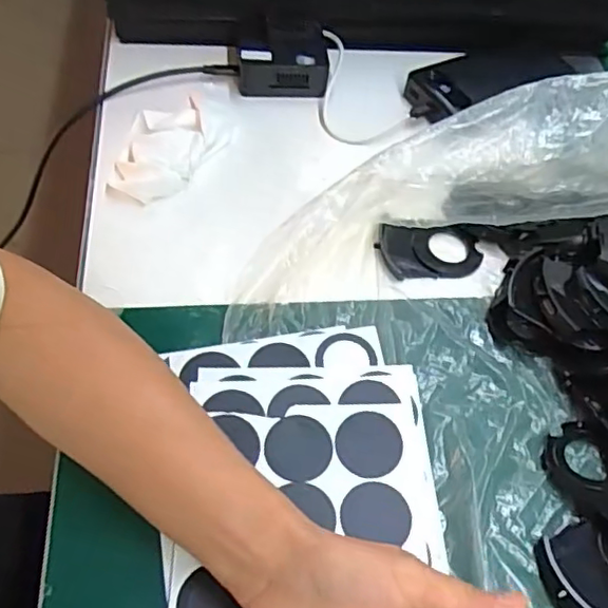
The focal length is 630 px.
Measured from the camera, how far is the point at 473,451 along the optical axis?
384 millimetres

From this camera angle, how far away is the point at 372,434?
380 millimetres

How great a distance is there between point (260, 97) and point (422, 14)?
6.99 inches

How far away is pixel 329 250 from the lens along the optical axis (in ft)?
1.494

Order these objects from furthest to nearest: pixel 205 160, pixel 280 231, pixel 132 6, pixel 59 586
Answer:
pixel 132 6
pixel 205 160
pixel 280 231
pixel 59 586

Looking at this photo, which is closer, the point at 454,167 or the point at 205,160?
the point at 454,167

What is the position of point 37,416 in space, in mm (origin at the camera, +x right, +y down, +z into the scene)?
(-143, 60, 337)

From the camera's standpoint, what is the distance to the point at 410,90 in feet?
1.843

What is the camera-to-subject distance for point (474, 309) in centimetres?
44.4

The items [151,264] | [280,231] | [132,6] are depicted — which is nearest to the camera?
[280,231]

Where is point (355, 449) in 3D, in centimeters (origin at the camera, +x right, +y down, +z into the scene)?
(3.0, 8.6, 37.4)

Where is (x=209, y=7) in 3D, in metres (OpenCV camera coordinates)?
(-0.084, -0.264, 0.559)

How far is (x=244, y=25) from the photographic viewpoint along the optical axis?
57.4 centimetres

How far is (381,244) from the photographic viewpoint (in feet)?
1.529

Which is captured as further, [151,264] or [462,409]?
[151,264]

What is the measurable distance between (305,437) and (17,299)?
0.180m

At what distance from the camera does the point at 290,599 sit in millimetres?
283

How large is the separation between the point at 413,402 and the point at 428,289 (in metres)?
0.099

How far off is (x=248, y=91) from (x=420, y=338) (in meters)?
0.279

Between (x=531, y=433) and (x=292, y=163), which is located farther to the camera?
(x=292, y=163)

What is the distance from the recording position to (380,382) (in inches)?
15.68

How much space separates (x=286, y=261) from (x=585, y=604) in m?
0.262

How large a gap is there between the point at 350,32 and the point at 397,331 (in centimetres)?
32.2
